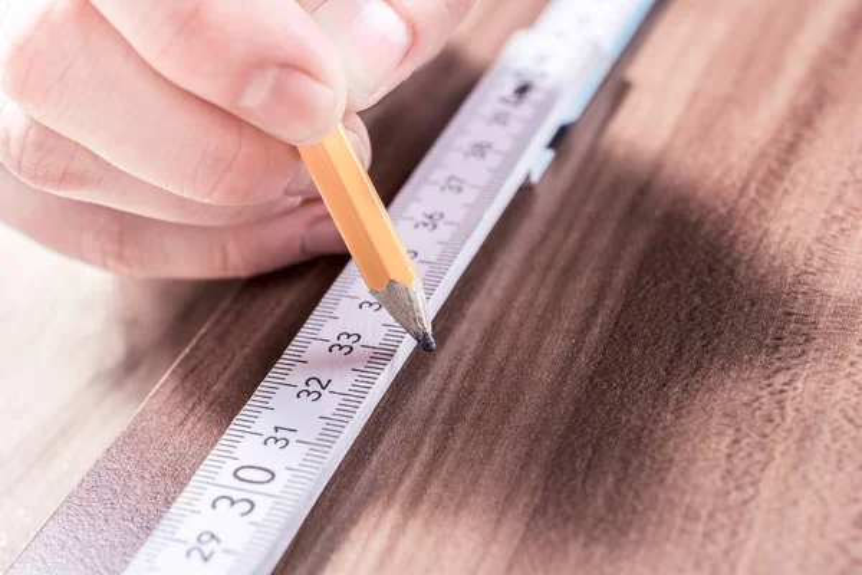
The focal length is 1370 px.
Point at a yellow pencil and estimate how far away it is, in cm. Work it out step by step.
Position in the image: (368, 233)
Opposite edges: (322, 141), (428, 348)
Apparent size = √((428 - 322)² + (348 - 141)²) = 233 px
Physical size ≈ 4.2 cm
Depth = focal length × physical size / apparent size = 1370 × 4.2 / 233 = 24.7 cm
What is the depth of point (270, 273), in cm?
29.8
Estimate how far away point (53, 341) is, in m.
0.30
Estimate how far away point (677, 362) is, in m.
0.24
